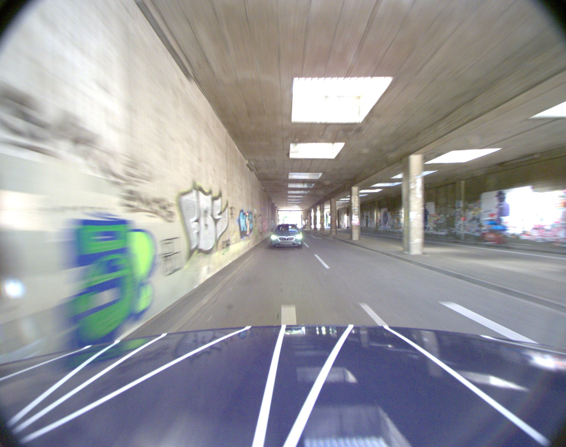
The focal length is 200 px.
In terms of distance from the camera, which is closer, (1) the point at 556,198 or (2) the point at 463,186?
(1) the point at 556,198

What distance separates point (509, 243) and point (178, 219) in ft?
49.5

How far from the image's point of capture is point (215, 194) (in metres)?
6.08

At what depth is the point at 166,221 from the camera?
11.6 ft

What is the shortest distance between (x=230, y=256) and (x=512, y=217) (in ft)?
53.2

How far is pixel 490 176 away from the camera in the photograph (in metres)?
12.8

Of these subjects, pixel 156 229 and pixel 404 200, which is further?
pixel 404 200

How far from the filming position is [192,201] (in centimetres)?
457

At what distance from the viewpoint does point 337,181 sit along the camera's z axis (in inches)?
603

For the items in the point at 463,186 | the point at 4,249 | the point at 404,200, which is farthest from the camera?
the point at 463,186

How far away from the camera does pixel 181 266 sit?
158 inches

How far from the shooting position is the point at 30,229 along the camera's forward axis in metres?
1.66

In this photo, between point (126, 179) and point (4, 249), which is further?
point (126, 179)

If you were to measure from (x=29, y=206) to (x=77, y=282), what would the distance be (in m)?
0.83

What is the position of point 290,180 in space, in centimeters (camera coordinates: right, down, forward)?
(52, -359, 1567)

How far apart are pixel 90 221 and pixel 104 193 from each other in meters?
0.38

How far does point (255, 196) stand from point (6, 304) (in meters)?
12.5

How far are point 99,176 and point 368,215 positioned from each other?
1347 inches

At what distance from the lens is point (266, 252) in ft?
38.1

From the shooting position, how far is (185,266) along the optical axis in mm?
4235

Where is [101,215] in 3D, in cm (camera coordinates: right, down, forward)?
(-212, -11, 230)

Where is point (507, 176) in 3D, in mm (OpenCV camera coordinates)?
(13489, -3001, 11996)

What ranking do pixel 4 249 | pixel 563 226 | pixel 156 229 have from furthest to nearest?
1. pixel 563 226
2. pixel 156 229
3. pixel 4 249
